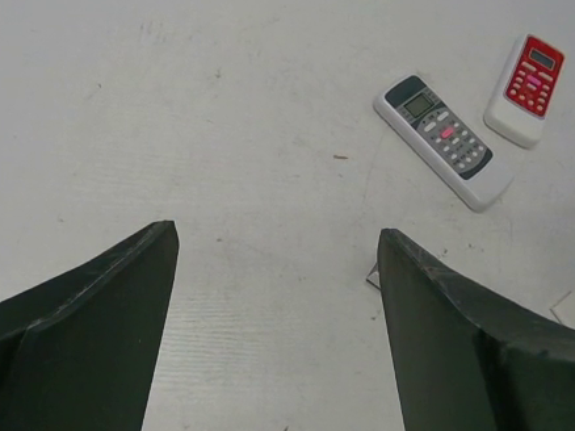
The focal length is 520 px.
Reading the photo left to right like a line of English text, do you come to the white remote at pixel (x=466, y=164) before or after the photo's centre? -> after
If one sentence says the white remote is not left of centre and another says the white remote is not right of centre, which sentence is wrong, the second or the first? -> the second
